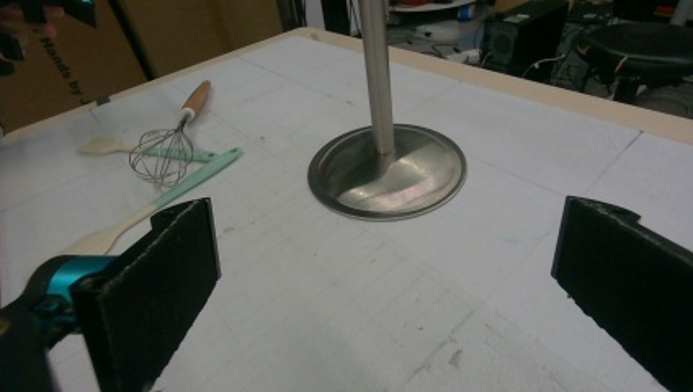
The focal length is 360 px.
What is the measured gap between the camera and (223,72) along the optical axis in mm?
590

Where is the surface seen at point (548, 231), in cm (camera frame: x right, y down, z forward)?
(14.3, 2.6, 25.2)

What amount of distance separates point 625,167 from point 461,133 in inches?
5.49

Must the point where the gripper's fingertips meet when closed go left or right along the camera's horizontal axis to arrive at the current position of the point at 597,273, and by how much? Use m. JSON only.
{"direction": "right", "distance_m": 0.044}

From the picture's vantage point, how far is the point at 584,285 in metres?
0.077

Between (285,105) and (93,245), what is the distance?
26.7 cm

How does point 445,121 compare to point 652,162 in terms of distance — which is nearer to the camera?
point 652,162

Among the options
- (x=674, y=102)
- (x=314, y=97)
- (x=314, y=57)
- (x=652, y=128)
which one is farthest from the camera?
(x=674, y=102)

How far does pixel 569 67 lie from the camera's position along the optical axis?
59.34 inches

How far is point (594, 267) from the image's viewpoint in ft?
0.245

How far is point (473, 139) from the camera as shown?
1.149 feet

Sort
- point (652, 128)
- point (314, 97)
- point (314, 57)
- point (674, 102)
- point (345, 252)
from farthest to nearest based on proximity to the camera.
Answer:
1. point (674, 102)
2. point (314, 57)
3. point (314, 97)
4. point (652, 128)
5. point (345, 252)

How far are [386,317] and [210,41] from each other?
6.325 feet

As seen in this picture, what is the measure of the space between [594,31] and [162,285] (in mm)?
1322

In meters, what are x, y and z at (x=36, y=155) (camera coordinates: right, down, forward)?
(-0.392, -0.050, 0.446)

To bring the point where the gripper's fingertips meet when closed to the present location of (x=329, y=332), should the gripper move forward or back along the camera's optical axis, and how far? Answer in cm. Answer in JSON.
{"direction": "forward", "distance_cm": 10.4}

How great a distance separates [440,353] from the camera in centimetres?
19.7

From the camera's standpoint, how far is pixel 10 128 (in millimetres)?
1507

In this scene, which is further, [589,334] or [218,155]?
[218,155]

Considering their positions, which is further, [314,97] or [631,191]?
[314,97]

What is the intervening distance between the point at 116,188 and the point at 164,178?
5.0cm

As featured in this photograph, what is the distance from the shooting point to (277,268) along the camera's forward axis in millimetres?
259

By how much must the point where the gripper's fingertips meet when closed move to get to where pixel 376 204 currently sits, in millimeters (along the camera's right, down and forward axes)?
(16, 1, 179)

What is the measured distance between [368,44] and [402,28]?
8.772ft

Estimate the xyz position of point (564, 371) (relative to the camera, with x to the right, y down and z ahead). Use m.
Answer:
(0.112, 0.091, 0.182)

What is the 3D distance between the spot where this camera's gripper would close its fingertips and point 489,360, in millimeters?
133

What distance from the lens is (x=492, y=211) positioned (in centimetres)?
27.3
